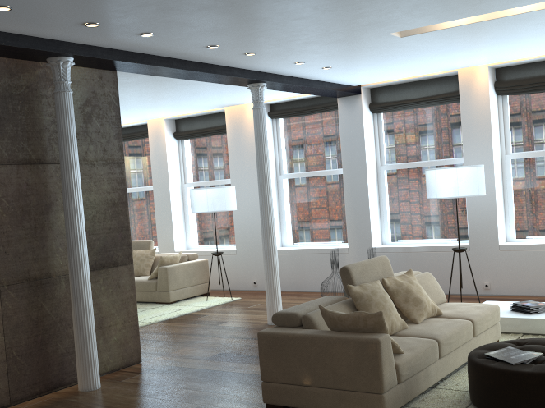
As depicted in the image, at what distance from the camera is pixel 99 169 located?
6908mm

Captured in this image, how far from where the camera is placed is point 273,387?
530 cm

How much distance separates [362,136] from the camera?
10579mm

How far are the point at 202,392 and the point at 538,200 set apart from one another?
5.67 m

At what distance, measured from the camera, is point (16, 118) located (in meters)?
6.17

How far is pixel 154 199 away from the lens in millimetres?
12954

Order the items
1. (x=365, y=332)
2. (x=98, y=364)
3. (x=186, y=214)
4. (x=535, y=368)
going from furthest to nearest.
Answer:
1. (x=186, y=214)
2. (x=98, y=364)
3. (x=365, y=332)
4. (x=535, y=368)

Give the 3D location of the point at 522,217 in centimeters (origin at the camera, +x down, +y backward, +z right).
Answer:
(18, -971, 331)

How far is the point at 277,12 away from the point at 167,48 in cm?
142

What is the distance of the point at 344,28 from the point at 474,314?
110 inches

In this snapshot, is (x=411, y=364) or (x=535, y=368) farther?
(x=411, y=364)

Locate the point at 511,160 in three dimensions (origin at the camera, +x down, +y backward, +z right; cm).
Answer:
(-58, -975, 317)

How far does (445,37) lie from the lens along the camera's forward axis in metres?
7.30

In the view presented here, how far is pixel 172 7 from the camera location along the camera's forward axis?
5316 millimetres

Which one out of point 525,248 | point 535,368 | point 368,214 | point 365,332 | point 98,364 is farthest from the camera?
point 368,214

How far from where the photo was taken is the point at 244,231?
1187 centimetres

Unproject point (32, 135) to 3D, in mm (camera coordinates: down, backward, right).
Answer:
(-590, -6300, -2079)

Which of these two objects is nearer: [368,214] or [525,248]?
[525,248]

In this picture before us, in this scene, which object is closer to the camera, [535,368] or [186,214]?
[535,368]

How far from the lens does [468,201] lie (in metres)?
9.76

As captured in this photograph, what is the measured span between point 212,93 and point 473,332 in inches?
206

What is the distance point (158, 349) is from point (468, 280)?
14.4 feet

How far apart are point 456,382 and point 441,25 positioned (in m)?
3.31
